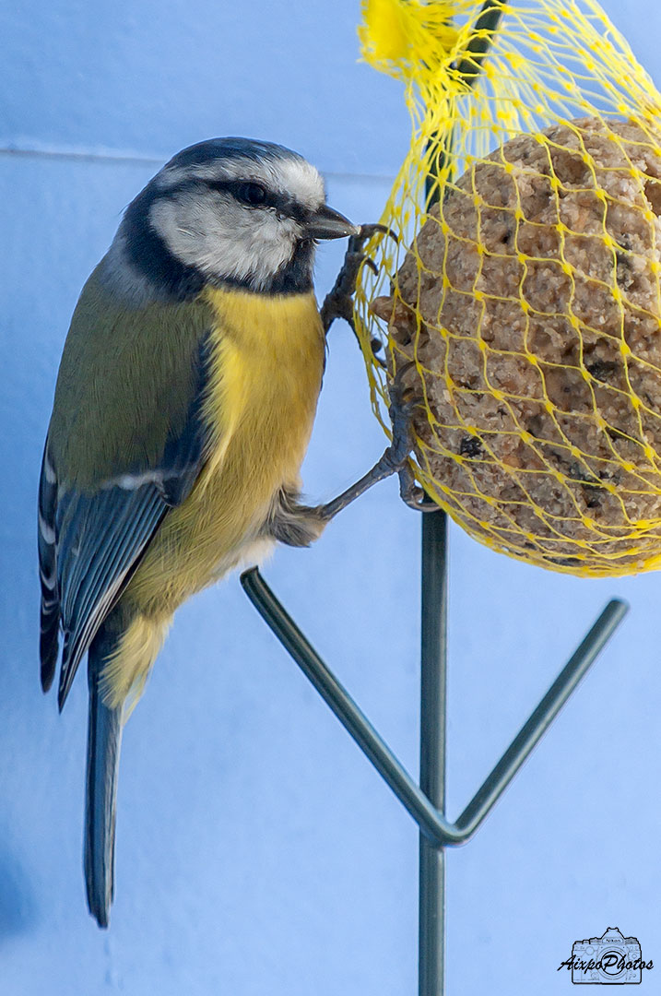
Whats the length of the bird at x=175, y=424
11.0 cm
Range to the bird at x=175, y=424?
21.1 cm
